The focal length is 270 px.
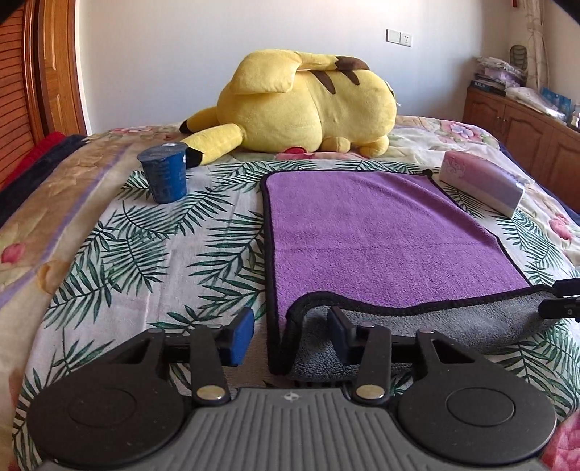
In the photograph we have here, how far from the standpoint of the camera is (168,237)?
25.9 centimetres

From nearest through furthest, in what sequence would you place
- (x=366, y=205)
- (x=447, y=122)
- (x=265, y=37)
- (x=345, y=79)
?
1. (x=366, y=205)
2. (x=345, y=79)
3. (x=447, y=122)
4. (x=265, y=37)

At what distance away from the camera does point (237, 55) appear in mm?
1141

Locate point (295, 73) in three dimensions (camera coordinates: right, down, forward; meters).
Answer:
(0.007, -0.348, 0.448)

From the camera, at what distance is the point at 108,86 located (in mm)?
1079

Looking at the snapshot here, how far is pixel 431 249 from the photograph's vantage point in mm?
252

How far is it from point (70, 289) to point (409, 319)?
0.964 feet

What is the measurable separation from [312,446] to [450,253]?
26.5cm

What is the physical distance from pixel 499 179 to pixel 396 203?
0.665 ft

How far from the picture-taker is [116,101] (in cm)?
115.7

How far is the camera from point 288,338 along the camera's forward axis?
13.9 centimetres

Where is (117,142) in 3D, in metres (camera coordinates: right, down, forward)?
(-0.430, -0.269, 0.524)

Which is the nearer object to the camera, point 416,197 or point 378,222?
point 378,222

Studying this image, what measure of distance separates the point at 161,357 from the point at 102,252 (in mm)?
226

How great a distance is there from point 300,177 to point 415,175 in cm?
19.5

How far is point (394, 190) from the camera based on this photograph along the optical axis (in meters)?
0.353

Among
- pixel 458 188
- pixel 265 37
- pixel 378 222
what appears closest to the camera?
pixel 378 222

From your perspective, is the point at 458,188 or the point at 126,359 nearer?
the point at 126,359

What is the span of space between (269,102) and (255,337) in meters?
0.416

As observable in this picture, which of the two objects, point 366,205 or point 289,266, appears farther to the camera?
point 366,205

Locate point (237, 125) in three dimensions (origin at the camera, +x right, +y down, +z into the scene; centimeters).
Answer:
(-10.0, -22.7, 44.5)

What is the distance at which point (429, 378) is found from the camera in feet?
0.202

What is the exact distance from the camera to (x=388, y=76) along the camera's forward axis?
127.5 cm
